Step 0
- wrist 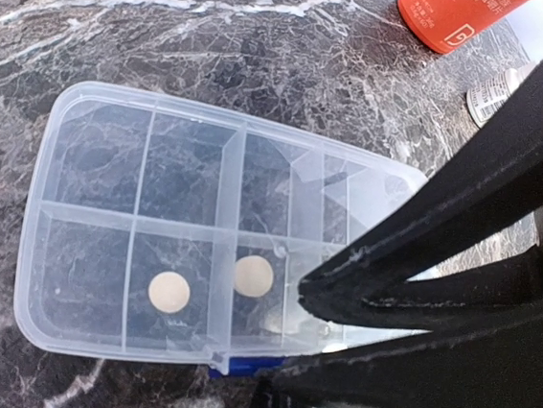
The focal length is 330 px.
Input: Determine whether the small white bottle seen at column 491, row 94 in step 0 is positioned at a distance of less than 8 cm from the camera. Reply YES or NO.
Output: NO
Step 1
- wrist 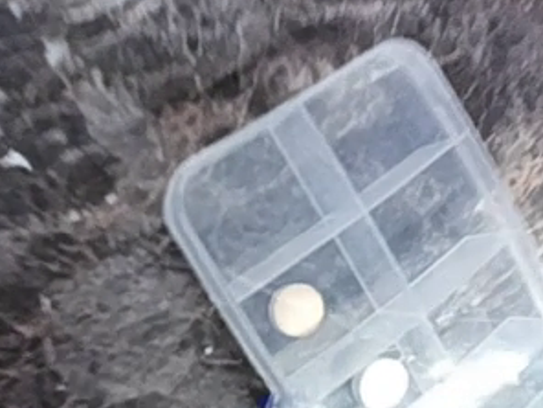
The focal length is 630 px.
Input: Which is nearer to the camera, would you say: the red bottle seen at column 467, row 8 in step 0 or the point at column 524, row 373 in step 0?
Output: Should be the point at column 524, row 373 in step 0.
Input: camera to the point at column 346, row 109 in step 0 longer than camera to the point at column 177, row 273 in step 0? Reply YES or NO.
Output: YES
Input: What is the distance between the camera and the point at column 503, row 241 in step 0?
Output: Approximately 17.7 cm.
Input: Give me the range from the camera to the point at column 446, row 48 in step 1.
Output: About 15.9 cm from the camera.
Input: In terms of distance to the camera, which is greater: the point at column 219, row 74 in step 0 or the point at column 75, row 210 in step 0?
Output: Farther: the point at column 219, row 74 in step 0
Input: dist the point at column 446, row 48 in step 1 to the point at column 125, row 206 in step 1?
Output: About 9.2 cm.
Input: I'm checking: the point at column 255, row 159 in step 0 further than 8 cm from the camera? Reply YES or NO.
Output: YES
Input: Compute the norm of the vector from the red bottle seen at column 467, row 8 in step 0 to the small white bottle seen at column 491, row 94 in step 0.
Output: 5.8 cm or so.
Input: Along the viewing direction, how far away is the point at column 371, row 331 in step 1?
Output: Looks like 13.6 cm.
